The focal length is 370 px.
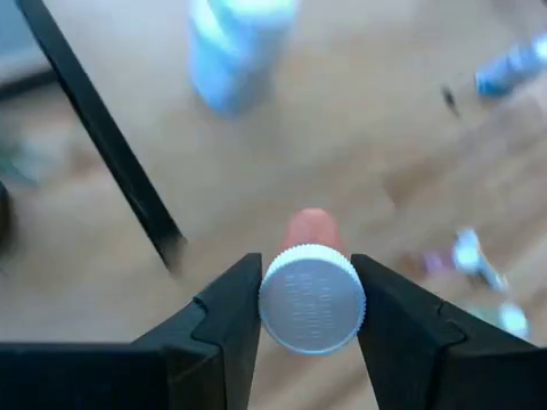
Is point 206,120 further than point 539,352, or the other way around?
point 206,120

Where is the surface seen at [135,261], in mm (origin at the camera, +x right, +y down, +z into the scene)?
(-128, 52, 343)

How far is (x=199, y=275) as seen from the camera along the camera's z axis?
0.35m

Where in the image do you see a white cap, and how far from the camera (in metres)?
[310,301], 0.087 metres

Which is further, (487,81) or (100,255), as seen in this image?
(487,81)

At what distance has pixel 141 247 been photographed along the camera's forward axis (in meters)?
0.35

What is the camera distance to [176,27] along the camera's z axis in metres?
0.24

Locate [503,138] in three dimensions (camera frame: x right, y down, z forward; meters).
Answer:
(0.305, -0.088, 0.483)

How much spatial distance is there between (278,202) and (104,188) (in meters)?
0.17

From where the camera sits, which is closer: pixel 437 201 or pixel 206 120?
pixel 206 120

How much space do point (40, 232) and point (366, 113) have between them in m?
0.36

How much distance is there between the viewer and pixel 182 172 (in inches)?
8.80

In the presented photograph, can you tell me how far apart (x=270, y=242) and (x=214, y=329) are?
0.32m

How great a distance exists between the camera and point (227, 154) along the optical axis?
0.763 feet

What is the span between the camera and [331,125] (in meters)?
0.43

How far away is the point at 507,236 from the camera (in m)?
0.45

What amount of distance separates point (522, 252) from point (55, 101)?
0.55 metres

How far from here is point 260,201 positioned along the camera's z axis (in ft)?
1.26

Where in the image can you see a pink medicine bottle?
(310, 229)
